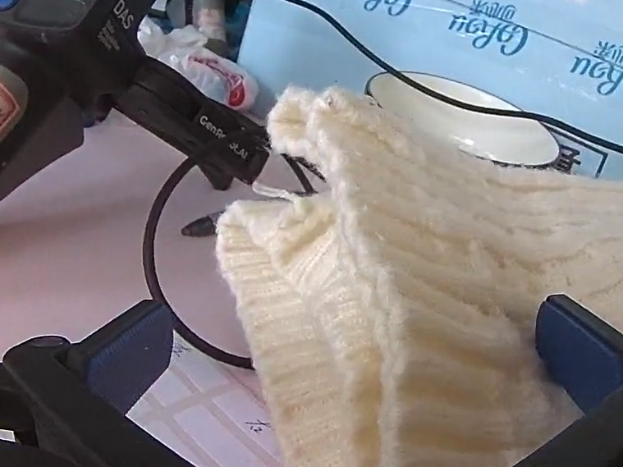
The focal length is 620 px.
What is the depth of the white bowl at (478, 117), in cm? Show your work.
True size ≈ 11.4 cm
Edges: (373, 76), (557, 158)
Size in the image = √((557 - 373)² + (158 - 76)²) = 201 px
Distance from the camera = focal length × true size / size in the image = 620 × 11.4 / 201 = 35.2 cm
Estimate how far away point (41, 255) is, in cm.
23.4
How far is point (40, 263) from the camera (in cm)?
23.0
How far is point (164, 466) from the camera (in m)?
0.064
